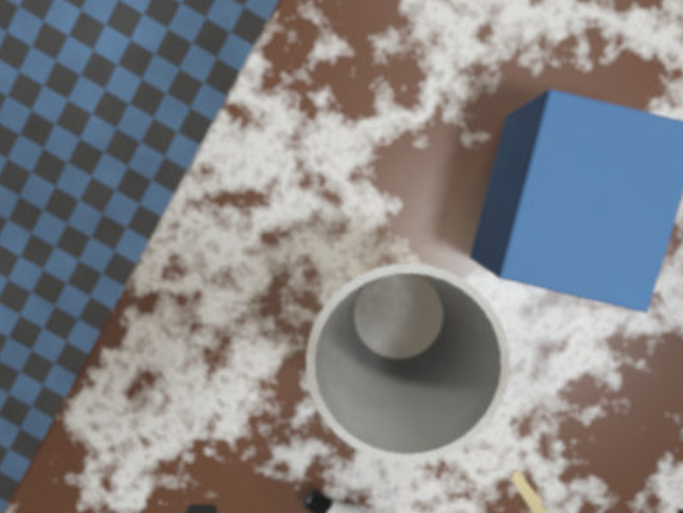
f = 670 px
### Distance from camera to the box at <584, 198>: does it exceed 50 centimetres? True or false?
False.

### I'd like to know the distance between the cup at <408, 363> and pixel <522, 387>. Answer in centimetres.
Approximately 6.1 centimetres.

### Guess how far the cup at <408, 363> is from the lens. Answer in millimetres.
I'd estimate 319 millimetres.

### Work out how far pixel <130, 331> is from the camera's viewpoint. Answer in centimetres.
The depth is 33.7 centimetres.

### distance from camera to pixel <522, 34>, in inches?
It's 12.4 inches away.

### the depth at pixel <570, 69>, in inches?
I'd say 12.4 inches.

